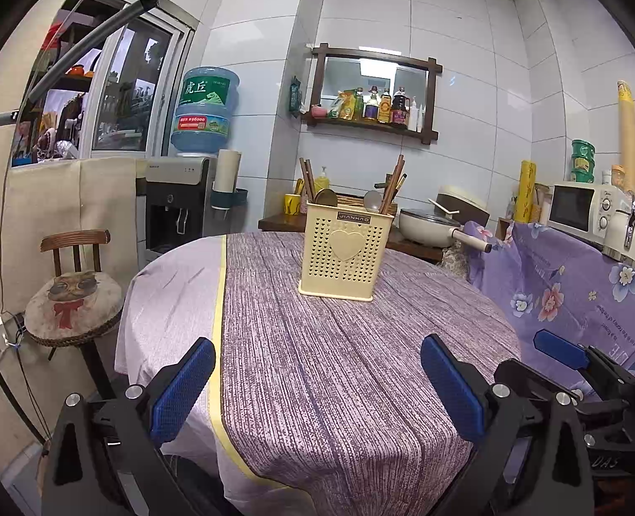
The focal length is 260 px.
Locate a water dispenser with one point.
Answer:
(175, 202)

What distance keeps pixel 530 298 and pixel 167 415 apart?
1.25m

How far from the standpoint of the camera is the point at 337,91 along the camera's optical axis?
4.154 ft

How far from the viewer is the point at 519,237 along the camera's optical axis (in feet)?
3.29

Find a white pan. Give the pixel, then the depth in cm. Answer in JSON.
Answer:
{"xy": [430, 229], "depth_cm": 93.8}

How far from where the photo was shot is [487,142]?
115.8 centimetres

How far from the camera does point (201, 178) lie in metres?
0.84

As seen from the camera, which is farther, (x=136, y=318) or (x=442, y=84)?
(x=442, y=84)

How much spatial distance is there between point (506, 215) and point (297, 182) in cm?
128.6

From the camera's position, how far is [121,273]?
0.84m

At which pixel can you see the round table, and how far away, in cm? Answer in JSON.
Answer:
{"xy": [317, 360], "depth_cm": 27.0}

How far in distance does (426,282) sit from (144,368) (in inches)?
22.60

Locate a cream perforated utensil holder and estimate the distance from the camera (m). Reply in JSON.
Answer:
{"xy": [342, 251], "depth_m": 0.409}

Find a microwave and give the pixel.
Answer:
(585, 207)

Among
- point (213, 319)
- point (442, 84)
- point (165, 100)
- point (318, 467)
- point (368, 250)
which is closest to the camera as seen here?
point (318, 467)

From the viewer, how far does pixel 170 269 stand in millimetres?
423

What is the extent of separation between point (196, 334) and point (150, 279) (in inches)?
7.33

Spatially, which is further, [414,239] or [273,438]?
[414,239]

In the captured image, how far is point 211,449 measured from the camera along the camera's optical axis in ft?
0.59

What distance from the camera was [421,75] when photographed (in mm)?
1134

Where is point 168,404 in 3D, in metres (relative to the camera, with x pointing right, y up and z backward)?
(-0.048, -0.047, -0.063)

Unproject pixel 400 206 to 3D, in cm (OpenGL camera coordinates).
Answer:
(47.0, 29.5, -137.2)

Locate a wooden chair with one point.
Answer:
[73, 293]
